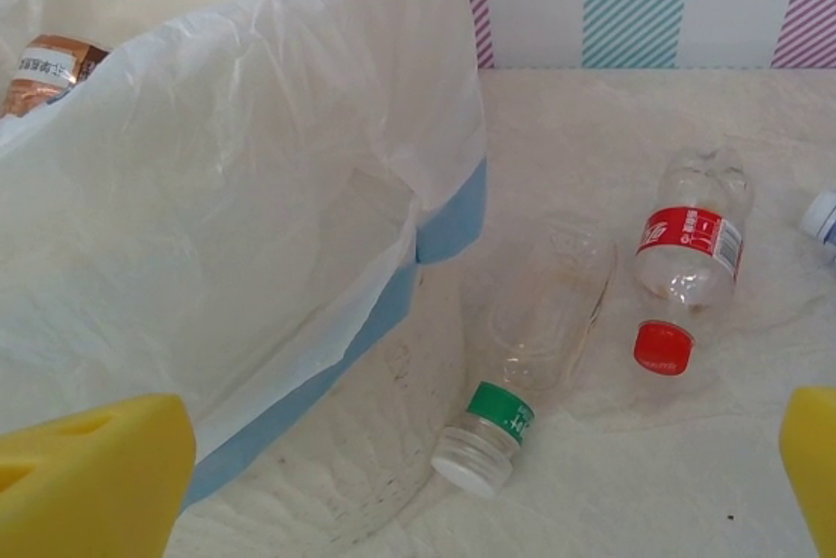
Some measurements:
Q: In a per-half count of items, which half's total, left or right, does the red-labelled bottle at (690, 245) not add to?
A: left
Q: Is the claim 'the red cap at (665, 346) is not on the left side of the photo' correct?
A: yes
